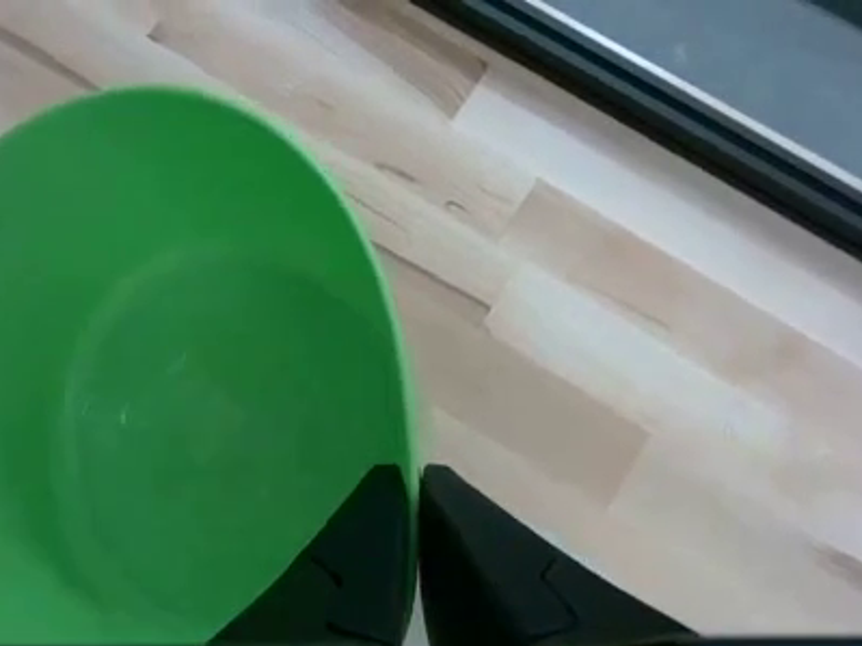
- forward distance from fingertips along the approach axis to the green bowl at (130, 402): 6.0 cm.
- end effector lateral offset to the green bowl: Left 6.4 cm.
